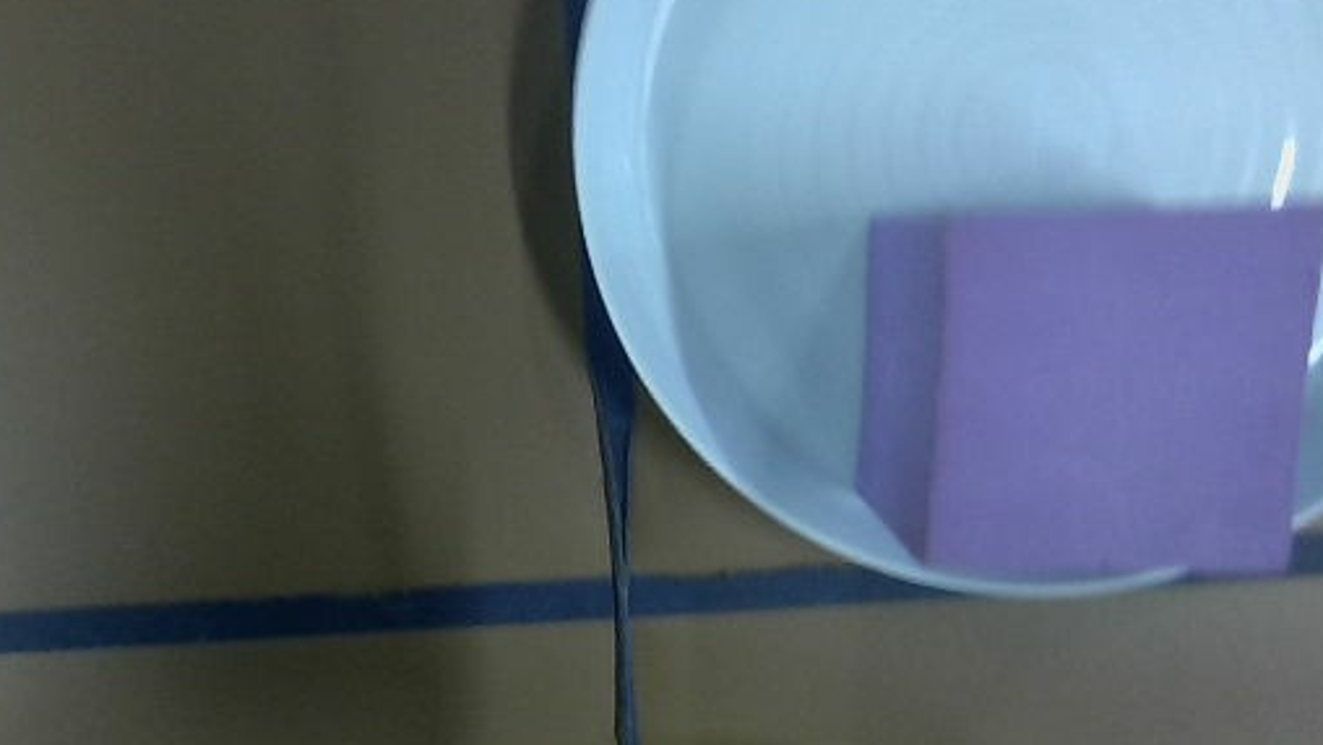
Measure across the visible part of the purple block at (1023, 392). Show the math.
Actual size ≈ 7.6 cm
Opposite edges: (865, 392), (1303, 392)
Size in the image = 1303 - 865 = 438 px
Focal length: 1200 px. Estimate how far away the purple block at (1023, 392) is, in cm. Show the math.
Distance = focal length · actual size / size in the image = 1200 · 7.6 / 438 = 20.8 cm
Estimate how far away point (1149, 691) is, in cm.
27.0
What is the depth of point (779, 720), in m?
0.28
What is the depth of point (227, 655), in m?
0.28
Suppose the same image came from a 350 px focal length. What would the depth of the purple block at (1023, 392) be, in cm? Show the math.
Distance = focal length · actual size / size in the image = 350 · 7.6 / 438 = 6.1 cm
